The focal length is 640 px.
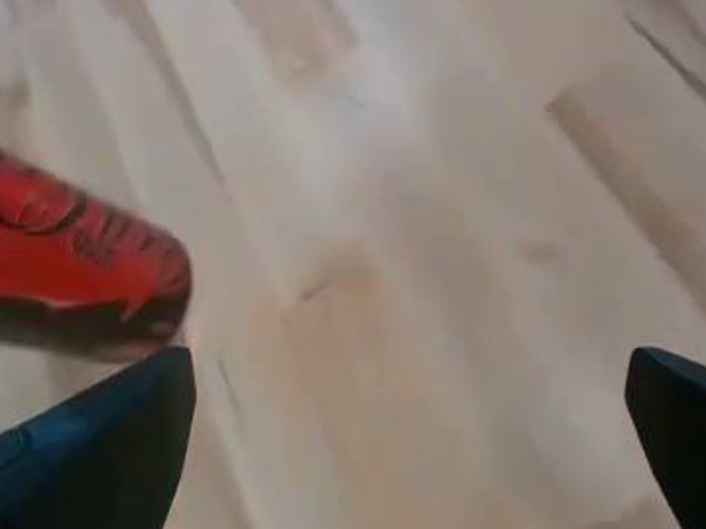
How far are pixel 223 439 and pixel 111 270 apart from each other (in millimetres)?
81

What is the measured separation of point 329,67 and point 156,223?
11.0cm

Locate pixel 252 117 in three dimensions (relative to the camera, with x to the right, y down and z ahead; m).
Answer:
(-0.047, -0.069, 0.303)

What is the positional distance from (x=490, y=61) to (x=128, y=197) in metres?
0.185

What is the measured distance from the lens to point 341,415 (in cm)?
24.2

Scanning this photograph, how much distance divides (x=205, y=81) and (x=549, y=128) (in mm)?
175

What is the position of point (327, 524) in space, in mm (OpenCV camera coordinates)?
(-9, 95, 232)

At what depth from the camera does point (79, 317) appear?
23.3 centimetres

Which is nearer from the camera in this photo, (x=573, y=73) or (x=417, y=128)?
(x=573, y=73)

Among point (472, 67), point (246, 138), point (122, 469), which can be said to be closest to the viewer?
point (122, 469)

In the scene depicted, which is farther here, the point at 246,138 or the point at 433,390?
the point at 246,138

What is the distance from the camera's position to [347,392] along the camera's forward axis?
0.798 feet

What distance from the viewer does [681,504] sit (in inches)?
3.59

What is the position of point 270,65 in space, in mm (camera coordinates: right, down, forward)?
(-39, -95, 308)

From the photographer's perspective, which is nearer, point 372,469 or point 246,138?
point 372,469

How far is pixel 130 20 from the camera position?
362 millimetres

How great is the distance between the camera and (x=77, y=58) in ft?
1.222

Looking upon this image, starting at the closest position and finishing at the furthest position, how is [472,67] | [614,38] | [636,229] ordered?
[636,229] → [614,38] → [472,67]

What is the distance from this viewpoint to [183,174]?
311 millimetres

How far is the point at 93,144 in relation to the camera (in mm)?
344

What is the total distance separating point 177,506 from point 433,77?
0.675 feet

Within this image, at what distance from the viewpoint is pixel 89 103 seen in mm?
356

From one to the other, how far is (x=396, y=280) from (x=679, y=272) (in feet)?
0.327
